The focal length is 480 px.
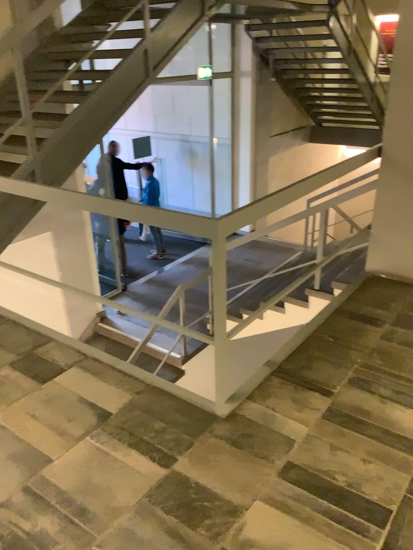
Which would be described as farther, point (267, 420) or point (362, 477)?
point (267, 420)

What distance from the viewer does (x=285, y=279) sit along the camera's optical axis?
2688 mm

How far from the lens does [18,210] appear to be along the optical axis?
3349mm

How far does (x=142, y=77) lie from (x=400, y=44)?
2190 millimetres

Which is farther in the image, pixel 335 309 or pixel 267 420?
pixel 335 309

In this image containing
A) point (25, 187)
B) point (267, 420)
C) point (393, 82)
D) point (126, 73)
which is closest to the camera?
point (267, 420)

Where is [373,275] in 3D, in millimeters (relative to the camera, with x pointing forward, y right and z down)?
(3393, 1187, 2)

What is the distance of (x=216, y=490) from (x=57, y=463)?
0.65m

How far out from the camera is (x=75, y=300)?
2658 millimetres

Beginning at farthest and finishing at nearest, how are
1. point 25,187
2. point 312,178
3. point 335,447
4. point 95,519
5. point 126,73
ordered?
point 126,73 > point 312,178 > point 25,187 > point 335,447 > point 95,519

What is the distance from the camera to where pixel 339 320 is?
2.86m

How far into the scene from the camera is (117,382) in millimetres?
2363

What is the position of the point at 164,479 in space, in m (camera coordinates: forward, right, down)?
(1.82, -0.16, 0.78)

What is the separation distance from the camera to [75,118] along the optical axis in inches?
148

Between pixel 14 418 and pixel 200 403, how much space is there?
84cm

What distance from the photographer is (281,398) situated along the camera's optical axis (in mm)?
2231

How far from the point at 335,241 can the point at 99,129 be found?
6.95ft

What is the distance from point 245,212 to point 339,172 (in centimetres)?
100

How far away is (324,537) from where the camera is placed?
1.58 metres

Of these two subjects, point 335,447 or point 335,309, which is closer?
point 335,447

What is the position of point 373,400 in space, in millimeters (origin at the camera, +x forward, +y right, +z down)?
(2195, 767, 579)

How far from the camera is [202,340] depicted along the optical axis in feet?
7.27

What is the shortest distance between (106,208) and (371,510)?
1.66 metres
